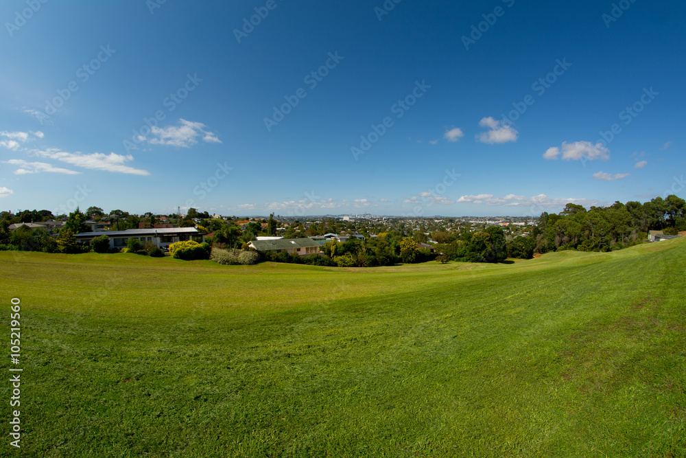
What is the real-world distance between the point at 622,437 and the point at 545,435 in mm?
852

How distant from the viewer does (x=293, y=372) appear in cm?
529

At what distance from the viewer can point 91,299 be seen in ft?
36.0

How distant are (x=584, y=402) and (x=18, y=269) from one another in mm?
28739

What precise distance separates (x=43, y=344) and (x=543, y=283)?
16.0 meters

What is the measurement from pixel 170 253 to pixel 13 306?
2901cm

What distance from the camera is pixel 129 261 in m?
28.5

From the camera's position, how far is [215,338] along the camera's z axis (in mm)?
7008

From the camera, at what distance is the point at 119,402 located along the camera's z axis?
4.27 metres

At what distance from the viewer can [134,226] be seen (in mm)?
68562

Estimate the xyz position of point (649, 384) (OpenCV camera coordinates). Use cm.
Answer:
(459, 233, 410)

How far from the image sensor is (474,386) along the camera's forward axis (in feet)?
15.2

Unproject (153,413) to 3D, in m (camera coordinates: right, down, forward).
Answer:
(-2.83, 2.74, 4.09)

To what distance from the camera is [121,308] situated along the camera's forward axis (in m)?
9.68

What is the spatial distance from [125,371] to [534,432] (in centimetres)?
683

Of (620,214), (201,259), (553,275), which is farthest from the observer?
(620,214)

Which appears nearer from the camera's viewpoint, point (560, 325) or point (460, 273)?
point (560, 325)

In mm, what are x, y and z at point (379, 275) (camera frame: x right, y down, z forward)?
(3260, 4160, 24781)

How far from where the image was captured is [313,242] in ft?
159

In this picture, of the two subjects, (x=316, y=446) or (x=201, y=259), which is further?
(x=201, y=259)

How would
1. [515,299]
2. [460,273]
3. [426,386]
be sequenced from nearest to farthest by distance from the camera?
[426,386]
[515,299]
[460,273]

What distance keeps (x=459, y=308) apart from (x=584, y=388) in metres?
4.70

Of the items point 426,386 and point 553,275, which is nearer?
point 426,386
